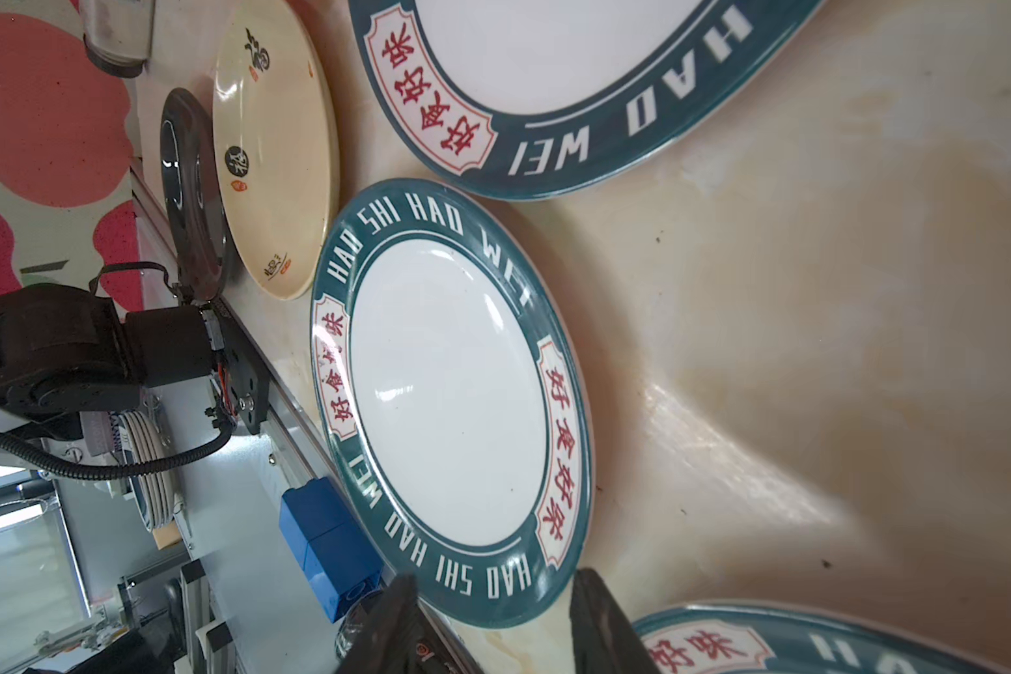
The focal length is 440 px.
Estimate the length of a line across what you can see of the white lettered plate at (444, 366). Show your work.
Physical size ≈ 16.9 cm
Edge pixels: (388, 180), (516, 623)
Size in the image = √((516 - 388)² + (623 - 180)²) = 461 px
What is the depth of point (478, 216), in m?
0.146
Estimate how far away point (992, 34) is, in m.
0.077
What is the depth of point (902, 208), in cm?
8.8
